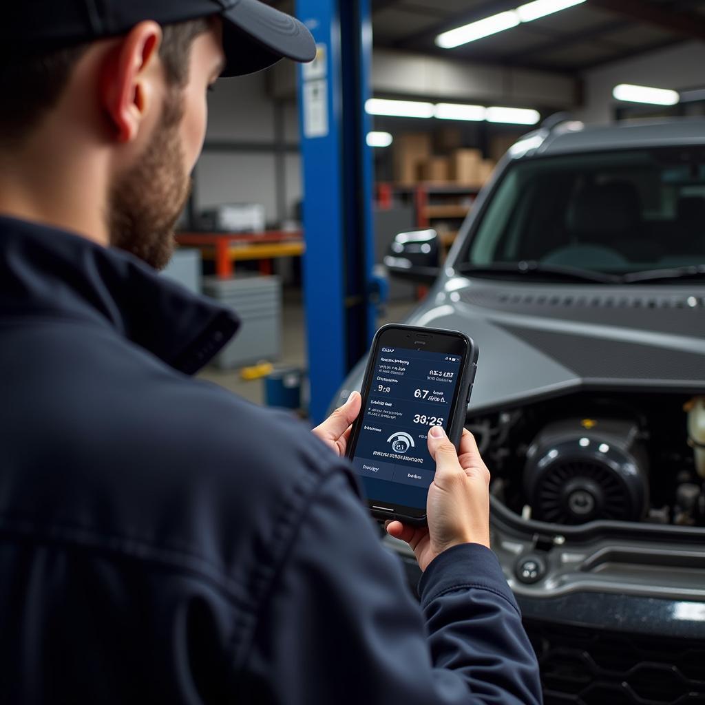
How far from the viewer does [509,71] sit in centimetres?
1405

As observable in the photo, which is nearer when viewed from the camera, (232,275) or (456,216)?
(232,275)

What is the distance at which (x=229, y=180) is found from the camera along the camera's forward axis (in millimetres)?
13234

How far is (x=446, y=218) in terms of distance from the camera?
12.6 metres

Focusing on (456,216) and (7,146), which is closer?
(7,146)

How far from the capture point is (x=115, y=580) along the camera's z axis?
1.64 feet

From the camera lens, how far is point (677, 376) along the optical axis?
5.49 ft

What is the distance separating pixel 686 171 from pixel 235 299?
4583 millimetres

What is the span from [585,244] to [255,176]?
11.5 metres

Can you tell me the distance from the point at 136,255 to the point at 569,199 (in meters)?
2.39

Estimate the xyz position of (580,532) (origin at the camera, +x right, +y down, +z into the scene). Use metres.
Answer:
(0.47, 0.37, 1.59)

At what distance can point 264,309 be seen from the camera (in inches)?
273

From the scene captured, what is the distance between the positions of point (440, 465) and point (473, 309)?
1290 mm

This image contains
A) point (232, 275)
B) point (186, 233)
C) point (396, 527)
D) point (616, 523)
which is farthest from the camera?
point (186, 233)

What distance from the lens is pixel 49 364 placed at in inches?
21.0

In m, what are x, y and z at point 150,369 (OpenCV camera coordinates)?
(-0.15, 0.01, 0.57)

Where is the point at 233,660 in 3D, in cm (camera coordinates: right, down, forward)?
(-8, 20, 50)

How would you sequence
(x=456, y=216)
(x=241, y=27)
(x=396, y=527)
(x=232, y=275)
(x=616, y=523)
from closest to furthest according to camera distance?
(x=241, y=27) → (x=396, y=527) → (x=616, y=523) → (x=232, y=275) → (x=456, y=216)

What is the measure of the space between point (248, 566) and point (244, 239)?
821 centimetres

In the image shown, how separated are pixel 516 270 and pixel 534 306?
304 mm

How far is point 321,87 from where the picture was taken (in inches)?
142

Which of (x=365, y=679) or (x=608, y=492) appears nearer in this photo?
(x=365, y=679)

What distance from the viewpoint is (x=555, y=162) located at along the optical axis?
9.14ft
